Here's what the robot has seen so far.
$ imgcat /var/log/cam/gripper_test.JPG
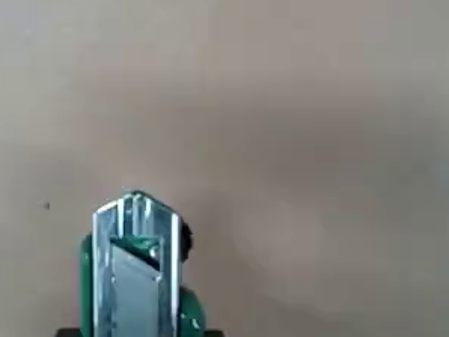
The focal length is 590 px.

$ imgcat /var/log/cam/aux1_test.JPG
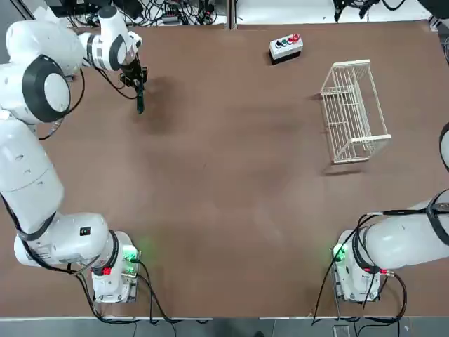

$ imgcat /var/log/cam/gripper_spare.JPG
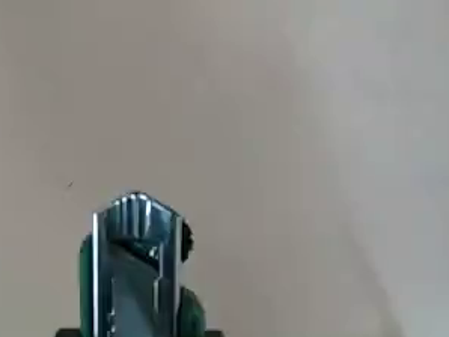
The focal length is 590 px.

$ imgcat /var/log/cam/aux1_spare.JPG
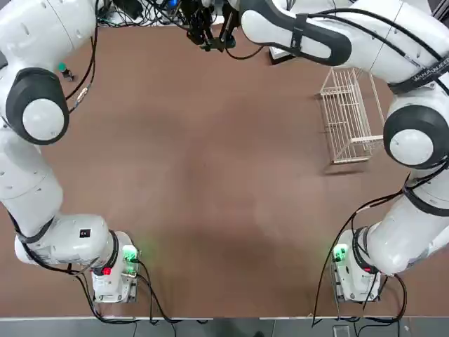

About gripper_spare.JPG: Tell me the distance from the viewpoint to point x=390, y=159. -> Relative to the camera, point x=390, y=159 sits at a depth of 550 millimeters.
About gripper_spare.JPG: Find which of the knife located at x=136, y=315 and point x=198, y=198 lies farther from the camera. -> Between the knife located at x=136, y=315 and point x=198, y=198, the greater distance from the camera belongs to point x=198, y=198.
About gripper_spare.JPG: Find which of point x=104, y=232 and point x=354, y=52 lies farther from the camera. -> For point x=104, y=232 versus point x=354, y=52, the deeper object is point x=354, y=52.
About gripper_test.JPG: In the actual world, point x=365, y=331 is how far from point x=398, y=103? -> The distance separating point x=365, y=331 and point x=398, y=103 is roughly 78 millimeters.
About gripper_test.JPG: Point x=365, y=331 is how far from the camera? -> The depth of point x=365, y=331 is 204 millimeters.
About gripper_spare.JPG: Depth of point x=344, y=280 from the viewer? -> The range from the camera to point x=344, y=280 is 636 millimeters.
